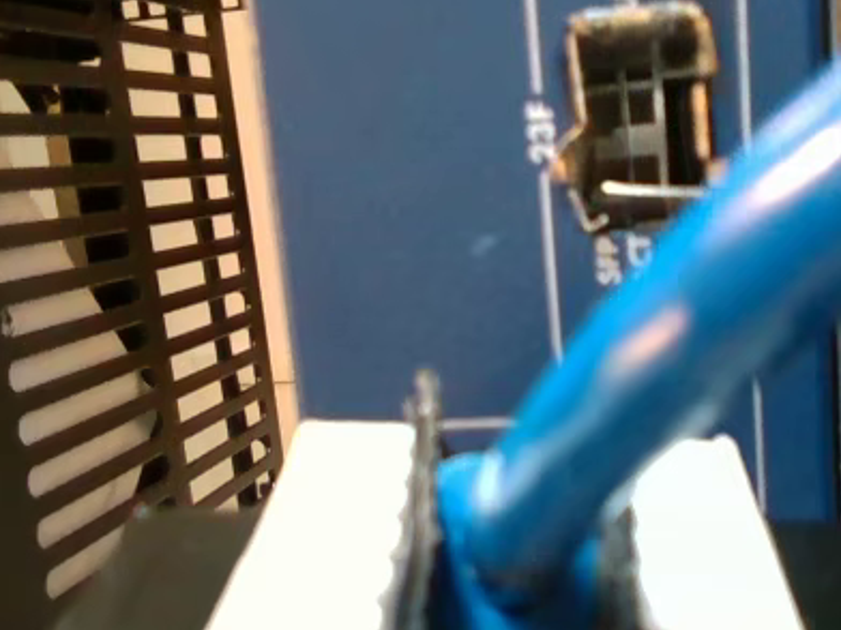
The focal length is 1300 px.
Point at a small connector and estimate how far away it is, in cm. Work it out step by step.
Pixel: (640, 110)
Opposite edges: (629, 227), (640, 7)
Size in pixels = sqrt((640 - 629)^2 + (227 - 7)^2) = 220 px
Real size: about 1.6 cm
Depth = focal length * real size / size in pixels = 1300 * 1.6 / 220 = 9.5 cm
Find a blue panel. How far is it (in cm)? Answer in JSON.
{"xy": [389, 196], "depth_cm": 10.3}
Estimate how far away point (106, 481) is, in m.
0.39
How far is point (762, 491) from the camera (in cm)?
10.6
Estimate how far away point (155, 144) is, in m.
0.44
